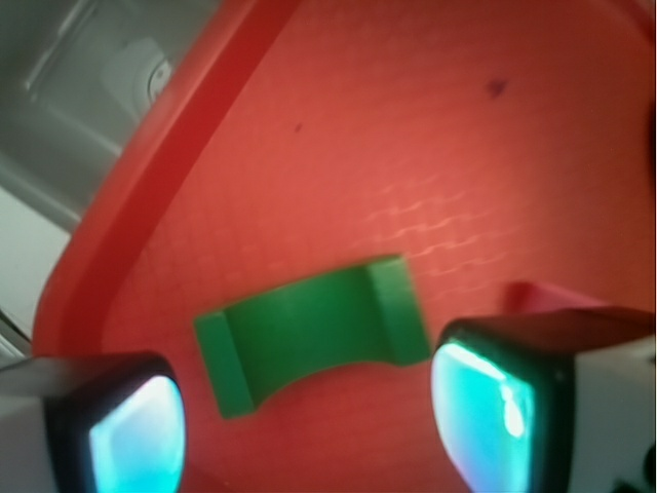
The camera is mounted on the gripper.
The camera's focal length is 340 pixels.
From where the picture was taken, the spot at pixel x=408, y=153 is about 12.9 centimetres away.
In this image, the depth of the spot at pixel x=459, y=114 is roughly 13.0 centimetres.
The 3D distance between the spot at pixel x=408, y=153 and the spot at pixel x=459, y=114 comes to 2.6 centimetres.
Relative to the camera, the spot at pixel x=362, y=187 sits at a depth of 12.9 centimetres.
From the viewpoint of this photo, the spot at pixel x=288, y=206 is 12.8 centimetres away.
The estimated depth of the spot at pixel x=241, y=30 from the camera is 11.8 centimetres.
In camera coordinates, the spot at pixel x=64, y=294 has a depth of 10.6 centimetres.
